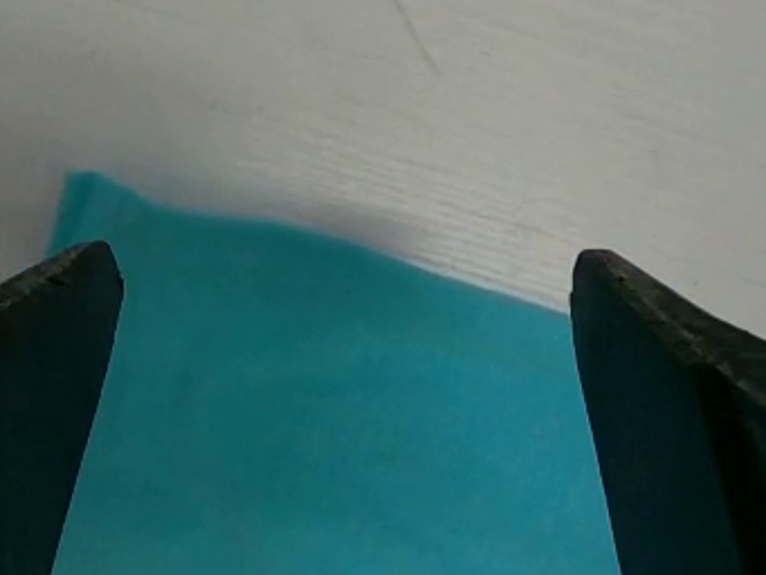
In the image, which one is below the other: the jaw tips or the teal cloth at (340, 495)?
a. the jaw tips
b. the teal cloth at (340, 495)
b.
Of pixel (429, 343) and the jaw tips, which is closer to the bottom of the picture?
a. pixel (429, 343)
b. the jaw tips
a.
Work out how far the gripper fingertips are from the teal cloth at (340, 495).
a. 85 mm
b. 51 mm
a.
